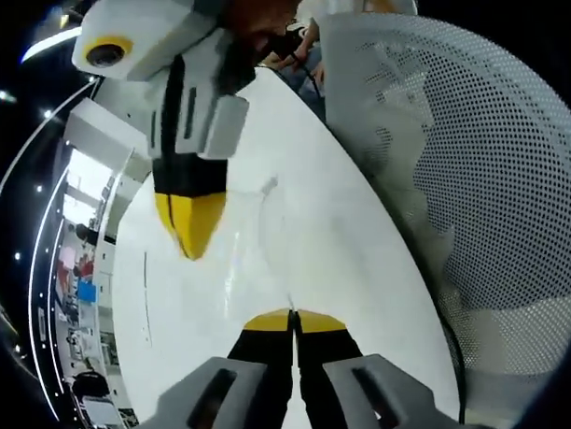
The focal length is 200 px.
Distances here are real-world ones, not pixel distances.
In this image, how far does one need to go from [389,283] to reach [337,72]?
24.6 cm

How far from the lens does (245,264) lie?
0.876ft

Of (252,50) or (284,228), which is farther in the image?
(284,228)

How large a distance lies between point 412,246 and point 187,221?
0.673ft

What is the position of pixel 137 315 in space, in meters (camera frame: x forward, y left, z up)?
(0.434, 0.471, -0.314)

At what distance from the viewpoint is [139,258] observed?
523 millimetres

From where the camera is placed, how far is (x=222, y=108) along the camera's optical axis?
0.076 meters

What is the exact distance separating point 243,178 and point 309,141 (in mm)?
129

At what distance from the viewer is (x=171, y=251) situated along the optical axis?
39.8cm

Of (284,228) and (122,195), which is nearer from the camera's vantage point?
(284,228)

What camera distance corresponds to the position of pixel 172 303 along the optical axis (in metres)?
0.338

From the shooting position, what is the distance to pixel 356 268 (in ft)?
0.617

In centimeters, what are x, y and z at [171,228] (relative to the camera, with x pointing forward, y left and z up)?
(10.8, 7.1, -0.8)

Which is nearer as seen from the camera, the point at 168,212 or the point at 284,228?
the point at 168,212

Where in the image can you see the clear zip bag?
[267, 237]

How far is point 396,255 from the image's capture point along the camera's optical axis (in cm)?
17.0

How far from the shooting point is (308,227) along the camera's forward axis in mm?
237

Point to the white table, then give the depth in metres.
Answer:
[365, 273], 0.182 metres

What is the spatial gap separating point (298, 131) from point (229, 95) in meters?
0.251
